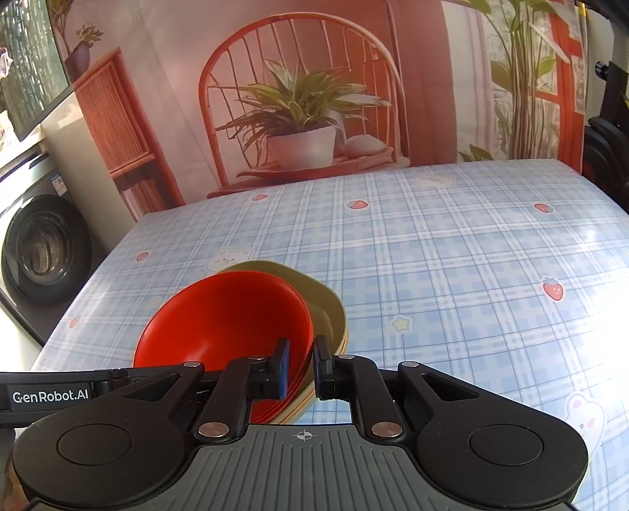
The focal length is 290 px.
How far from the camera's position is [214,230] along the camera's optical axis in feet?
1.447

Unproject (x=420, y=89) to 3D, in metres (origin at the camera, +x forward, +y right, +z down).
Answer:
(0.458, 0.235, -0.362)

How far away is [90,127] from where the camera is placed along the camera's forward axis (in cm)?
54.0

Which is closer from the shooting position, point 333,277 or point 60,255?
point 333,277

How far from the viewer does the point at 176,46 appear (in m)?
0.420

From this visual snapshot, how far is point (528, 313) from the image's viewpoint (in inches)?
7.85

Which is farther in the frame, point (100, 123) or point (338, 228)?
point (100, 123)

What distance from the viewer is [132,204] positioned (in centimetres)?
69.2

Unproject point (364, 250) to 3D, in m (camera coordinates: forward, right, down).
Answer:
(0.319, 0.070, -0.026)

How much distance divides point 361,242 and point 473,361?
0.186 meters

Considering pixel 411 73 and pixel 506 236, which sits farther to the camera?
pixel 411 73

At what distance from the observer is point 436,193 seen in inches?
14.75

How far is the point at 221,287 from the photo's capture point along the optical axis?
0.184 m

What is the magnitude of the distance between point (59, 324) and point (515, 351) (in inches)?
23.71

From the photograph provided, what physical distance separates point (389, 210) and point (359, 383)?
326 mm

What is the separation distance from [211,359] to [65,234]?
1.371 metres

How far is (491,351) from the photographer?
19.0 cm
